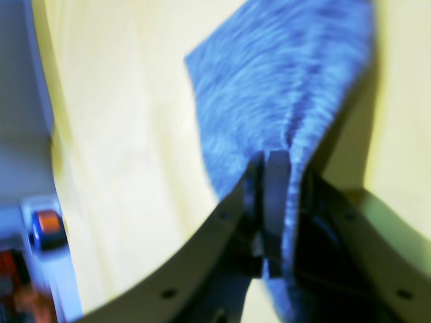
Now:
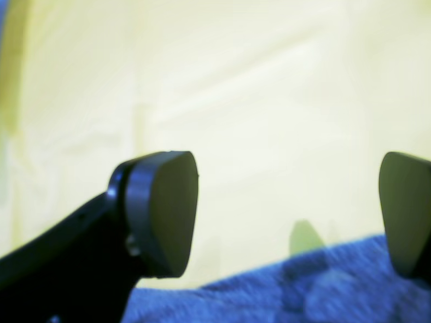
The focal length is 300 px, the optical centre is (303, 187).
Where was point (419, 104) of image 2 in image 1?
out of view
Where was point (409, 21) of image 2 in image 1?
out of view
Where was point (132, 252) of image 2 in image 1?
on the gripper
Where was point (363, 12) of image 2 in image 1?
out of view
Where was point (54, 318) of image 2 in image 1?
on the gripper
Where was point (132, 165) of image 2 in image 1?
on the gripper
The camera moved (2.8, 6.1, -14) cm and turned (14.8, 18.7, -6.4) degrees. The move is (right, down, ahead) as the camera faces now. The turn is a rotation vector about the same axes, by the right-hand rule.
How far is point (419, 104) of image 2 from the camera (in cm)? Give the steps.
Same point in image 1: out of view, so can't triangulate
Depth ≈ 16.0 cm
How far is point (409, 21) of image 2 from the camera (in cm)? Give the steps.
Same point in image 1: out of view, so can't triangulate
Depth ≈ 16.7 cm
